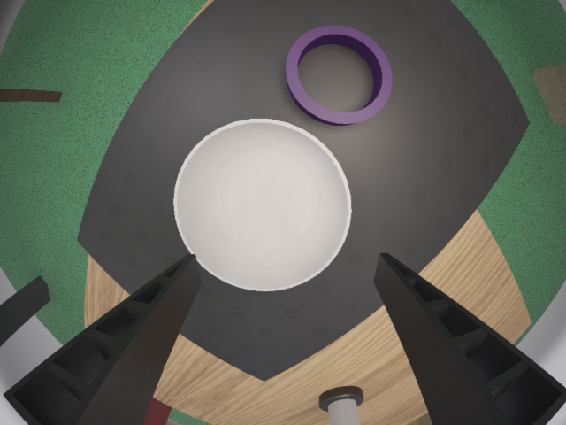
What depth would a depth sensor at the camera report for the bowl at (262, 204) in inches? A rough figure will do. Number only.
9

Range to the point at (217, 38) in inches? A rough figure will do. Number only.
7

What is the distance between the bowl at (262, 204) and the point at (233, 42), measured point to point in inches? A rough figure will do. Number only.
7

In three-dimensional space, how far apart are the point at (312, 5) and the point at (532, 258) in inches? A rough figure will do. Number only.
113

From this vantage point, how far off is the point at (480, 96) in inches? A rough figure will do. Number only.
7

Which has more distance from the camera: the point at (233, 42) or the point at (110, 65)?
point at (110, 65)

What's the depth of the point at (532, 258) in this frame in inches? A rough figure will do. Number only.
50

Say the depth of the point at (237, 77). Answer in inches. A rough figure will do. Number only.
7

